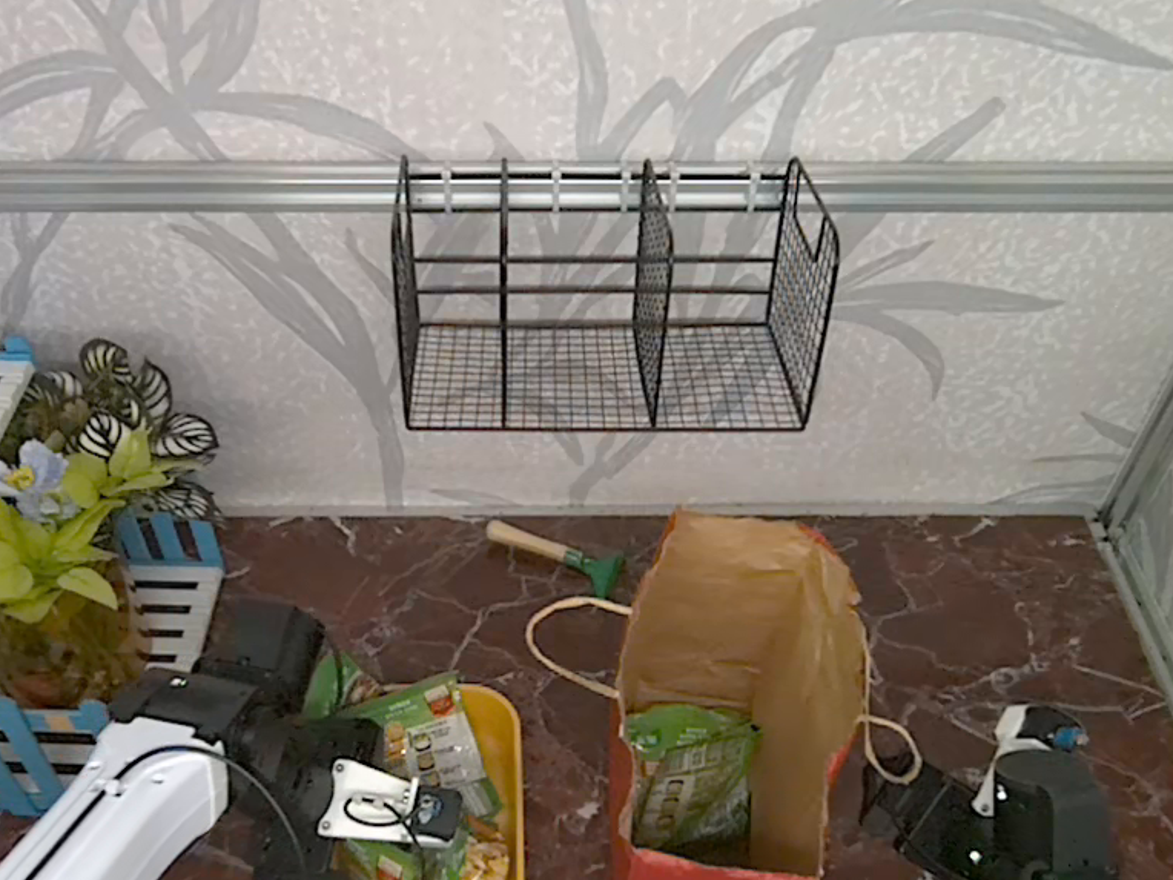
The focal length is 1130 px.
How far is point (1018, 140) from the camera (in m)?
0.961
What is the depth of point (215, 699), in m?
0.623
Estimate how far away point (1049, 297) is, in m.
1.081
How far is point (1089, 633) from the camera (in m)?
1.142
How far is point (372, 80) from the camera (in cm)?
91.7
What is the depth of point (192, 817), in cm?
58.2
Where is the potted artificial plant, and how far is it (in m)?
(49, 575), 0.851 m
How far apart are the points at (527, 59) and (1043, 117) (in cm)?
43.5
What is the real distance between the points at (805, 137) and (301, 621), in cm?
60.5
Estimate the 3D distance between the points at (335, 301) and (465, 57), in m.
0.263
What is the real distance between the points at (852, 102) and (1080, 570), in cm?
55.3
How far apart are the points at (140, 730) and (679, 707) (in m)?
0.564
